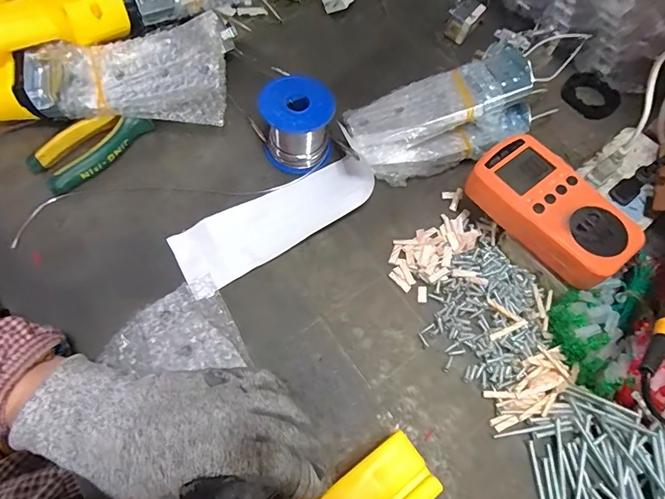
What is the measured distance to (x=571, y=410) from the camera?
0.307 meters

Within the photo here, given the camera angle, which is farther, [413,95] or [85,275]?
[413,95]

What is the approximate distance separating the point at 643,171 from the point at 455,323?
0.645ft

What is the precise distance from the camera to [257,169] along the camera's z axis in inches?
15.65

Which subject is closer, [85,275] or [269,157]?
[85,275]

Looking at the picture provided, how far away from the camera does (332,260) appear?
1.186ft

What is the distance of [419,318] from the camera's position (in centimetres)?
34.1

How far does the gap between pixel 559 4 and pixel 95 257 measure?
53.2 centimetres

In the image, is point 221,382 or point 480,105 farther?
point 480,105

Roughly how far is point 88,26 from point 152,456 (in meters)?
0.359

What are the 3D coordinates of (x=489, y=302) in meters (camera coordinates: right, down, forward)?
(0.131, 0.044, 0.344)

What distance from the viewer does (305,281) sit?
0.350 meters

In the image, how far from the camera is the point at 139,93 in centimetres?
37.4

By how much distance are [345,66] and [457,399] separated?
356 mm

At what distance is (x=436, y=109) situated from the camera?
374mm

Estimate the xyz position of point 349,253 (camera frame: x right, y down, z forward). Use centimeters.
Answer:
(1.6, 0.3, 36.5)

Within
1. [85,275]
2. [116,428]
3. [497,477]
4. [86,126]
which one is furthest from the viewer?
[86,126]

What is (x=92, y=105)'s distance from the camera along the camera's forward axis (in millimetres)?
378

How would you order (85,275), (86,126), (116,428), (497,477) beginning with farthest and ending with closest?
(86,126)
(85,275)
(497,477)
(116,428)

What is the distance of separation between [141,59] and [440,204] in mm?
300

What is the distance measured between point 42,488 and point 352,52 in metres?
0.535

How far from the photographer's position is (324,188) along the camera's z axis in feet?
1.263

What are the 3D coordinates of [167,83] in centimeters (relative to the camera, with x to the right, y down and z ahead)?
(-14.7, -14.8, 37.5)
